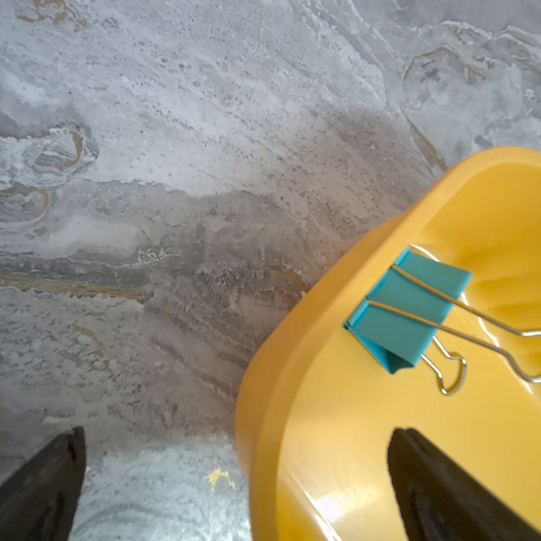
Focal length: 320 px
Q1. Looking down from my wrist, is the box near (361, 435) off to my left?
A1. No.

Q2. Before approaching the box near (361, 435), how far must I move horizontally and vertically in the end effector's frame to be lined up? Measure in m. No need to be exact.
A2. The gripper should go 0.05 m right and 0.05 m down.

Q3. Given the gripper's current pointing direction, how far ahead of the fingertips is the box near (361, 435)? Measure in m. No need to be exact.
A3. Close to 0.03 m.

